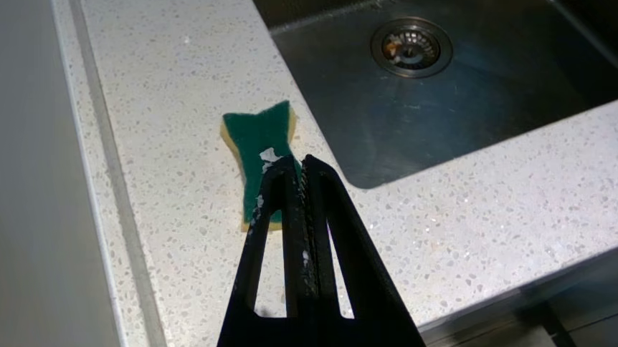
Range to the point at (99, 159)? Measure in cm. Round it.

Close to 29cm.

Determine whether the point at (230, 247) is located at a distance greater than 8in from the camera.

Yes

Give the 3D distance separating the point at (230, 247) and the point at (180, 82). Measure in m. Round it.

Roughly 0.15m in a straight line.

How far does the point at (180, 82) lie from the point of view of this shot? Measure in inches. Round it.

Somewhere near 14in.

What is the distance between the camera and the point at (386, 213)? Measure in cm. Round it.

Somewhere near 32cm.

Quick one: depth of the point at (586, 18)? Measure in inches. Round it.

Approximately 28in.

